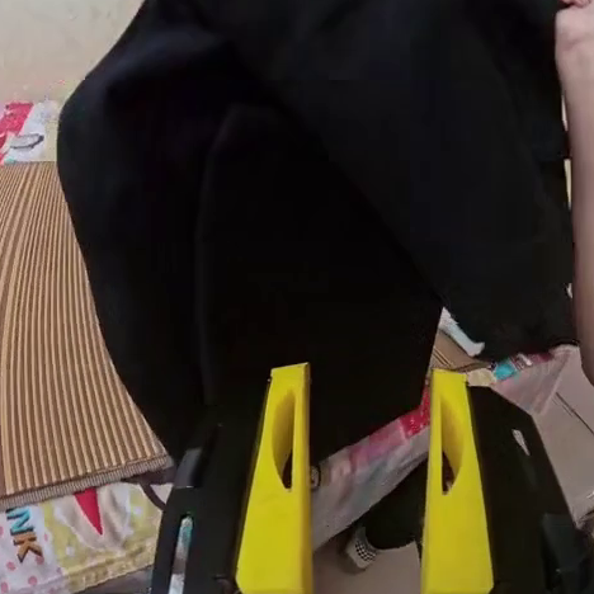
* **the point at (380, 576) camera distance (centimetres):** 87.9
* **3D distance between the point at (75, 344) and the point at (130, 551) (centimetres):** 27.4
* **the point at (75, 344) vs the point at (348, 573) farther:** point at (348, 573)
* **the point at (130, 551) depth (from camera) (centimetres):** 28.6
